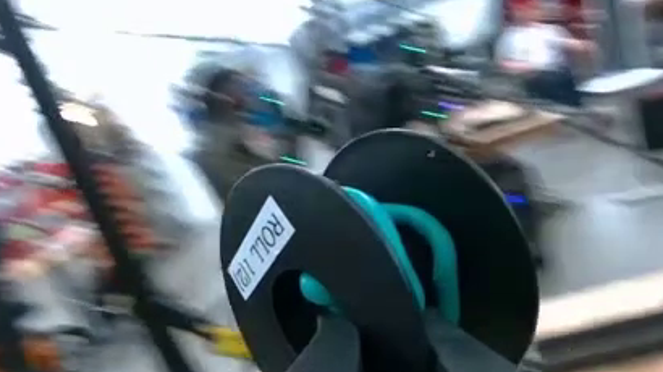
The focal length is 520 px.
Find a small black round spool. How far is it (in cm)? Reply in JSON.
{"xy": [393, 164], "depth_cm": 11.4}
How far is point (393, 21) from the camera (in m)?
4.559
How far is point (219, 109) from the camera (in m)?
2.762
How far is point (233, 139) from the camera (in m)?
2.697
